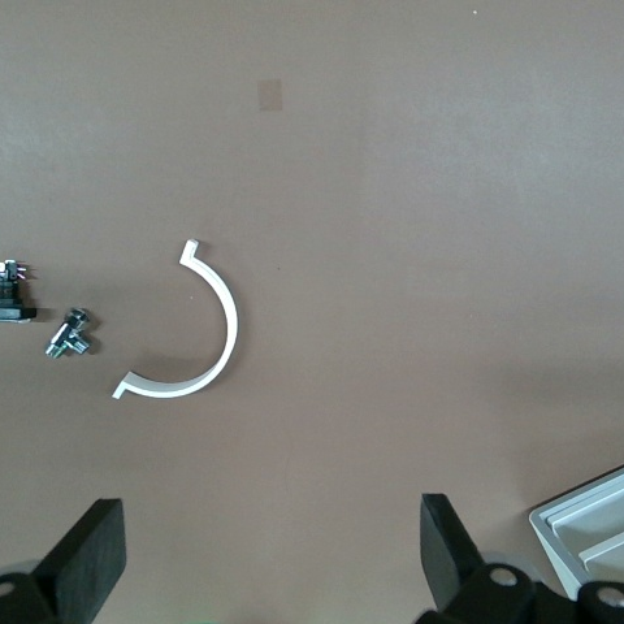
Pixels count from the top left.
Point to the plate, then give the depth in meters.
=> This photo doesn't show any plate.
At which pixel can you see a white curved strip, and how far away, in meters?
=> (230, 321), 0.545m
